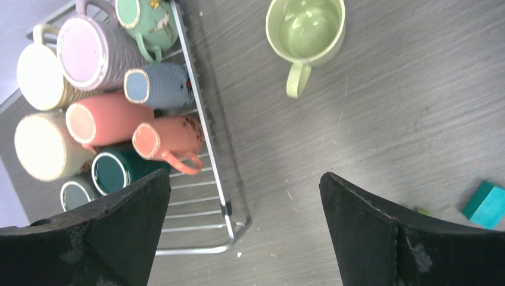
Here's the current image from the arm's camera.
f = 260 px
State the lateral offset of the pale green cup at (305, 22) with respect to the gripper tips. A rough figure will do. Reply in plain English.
That's 0.08 m right.
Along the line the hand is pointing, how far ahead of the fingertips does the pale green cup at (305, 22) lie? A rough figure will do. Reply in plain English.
0.28 m along the approach axis.
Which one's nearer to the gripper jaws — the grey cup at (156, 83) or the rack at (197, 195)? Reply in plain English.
That would be the grey cup.
